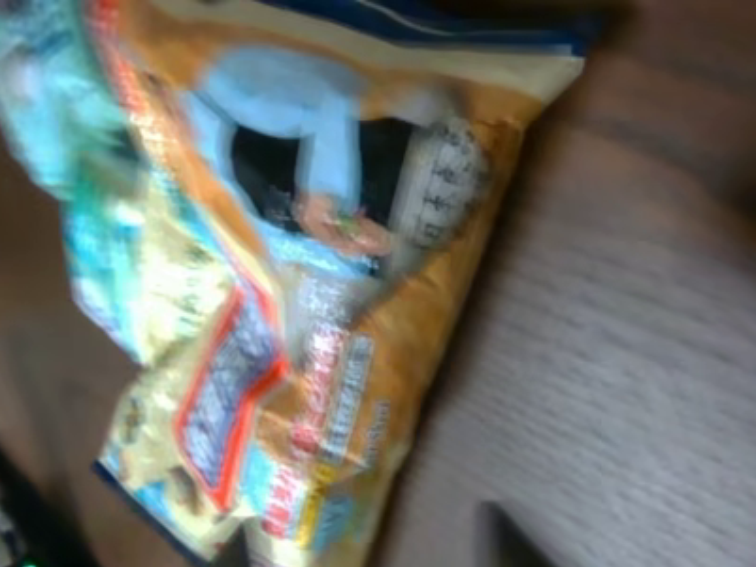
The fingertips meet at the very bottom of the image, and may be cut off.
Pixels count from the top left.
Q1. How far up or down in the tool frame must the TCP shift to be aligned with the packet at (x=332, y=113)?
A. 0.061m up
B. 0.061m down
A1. A

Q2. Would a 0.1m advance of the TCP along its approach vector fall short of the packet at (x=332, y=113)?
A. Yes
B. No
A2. B

